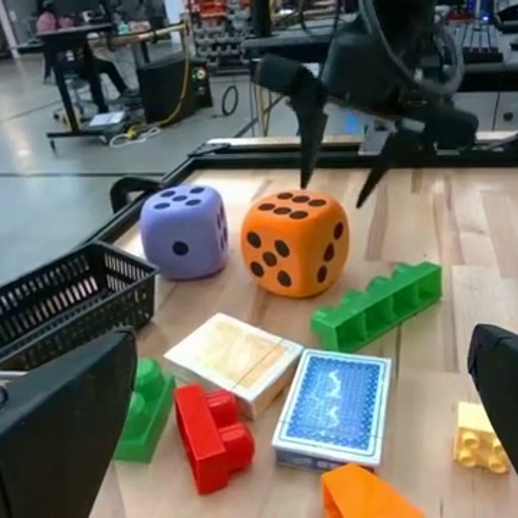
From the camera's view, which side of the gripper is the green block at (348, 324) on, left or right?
Right
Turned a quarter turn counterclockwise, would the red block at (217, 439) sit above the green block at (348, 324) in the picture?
No
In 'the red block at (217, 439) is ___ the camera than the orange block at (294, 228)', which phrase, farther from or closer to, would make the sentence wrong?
Farther from
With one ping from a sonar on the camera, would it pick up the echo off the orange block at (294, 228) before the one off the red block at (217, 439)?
No
